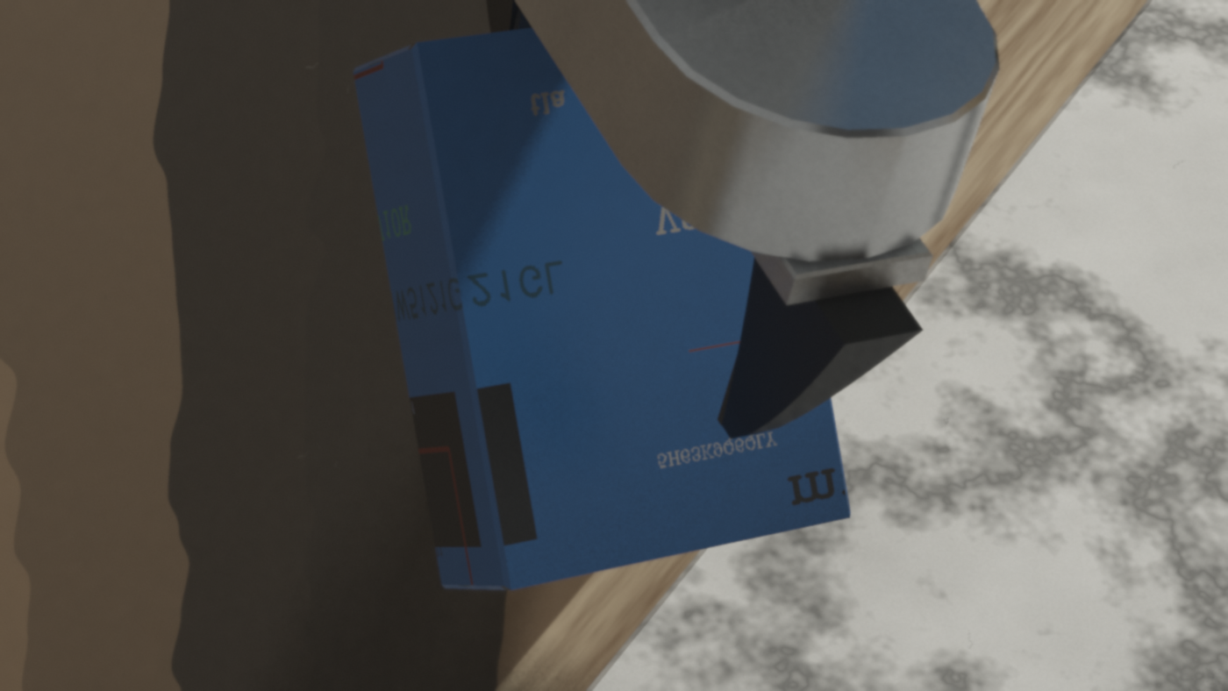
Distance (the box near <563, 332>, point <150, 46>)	0.696 metres.
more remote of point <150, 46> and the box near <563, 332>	Point <150, 46>.
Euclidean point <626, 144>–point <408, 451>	1.164 metres.
